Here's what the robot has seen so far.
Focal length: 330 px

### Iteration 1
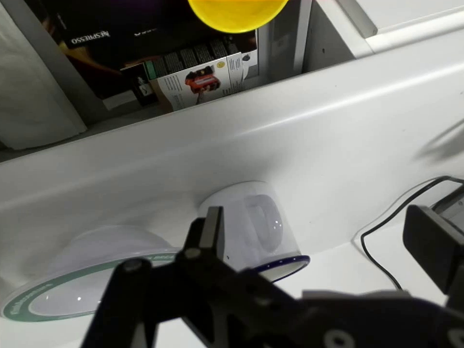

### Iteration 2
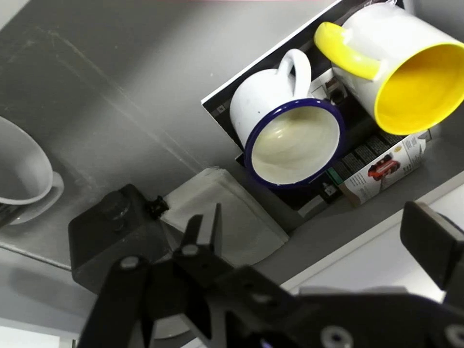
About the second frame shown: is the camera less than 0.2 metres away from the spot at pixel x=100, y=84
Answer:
No
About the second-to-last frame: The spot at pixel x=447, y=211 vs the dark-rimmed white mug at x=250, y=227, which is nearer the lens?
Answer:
The dark-rimmed white mug at x=250, y=227
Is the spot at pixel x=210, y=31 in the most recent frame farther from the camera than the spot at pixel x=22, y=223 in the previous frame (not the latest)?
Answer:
Yes
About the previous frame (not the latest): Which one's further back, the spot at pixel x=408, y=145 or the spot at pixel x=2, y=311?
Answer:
The spot at pixel x=408, y=145
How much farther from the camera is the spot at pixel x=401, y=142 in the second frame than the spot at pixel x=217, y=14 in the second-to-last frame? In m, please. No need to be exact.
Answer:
0.12 metres
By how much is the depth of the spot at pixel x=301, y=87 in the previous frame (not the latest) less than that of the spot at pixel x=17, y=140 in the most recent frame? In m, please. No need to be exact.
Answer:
0.05 metres
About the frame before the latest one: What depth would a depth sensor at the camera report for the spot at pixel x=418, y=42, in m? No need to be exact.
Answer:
0.26 metres
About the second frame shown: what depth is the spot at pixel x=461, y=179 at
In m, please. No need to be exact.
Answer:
0.26 metres
